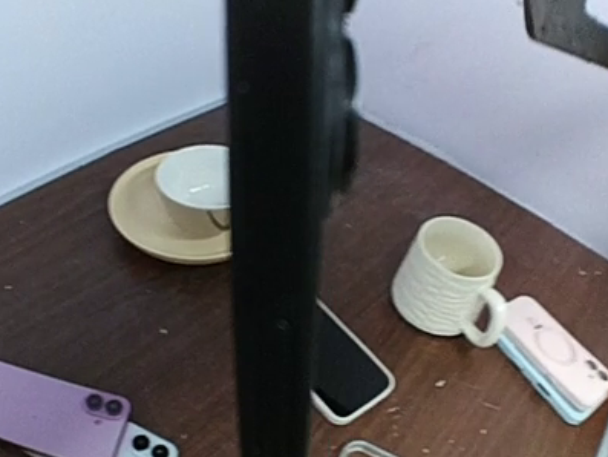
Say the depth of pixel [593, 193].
Around 70.7 centimetres.

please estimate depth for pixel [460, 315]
Around 50.0 centimetres.

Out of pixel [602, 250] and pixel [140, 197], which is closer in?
Pixel [140, 197].

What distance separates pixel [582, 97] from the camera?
Around 65.9 centimetres.

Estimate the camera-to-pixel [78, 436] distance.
Around 36.2 centimetres.

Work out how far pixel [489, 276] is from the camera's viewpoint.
Around 47.6 centimetres.

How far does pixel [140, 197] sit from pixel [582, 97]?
Around 62.1 centimetres.

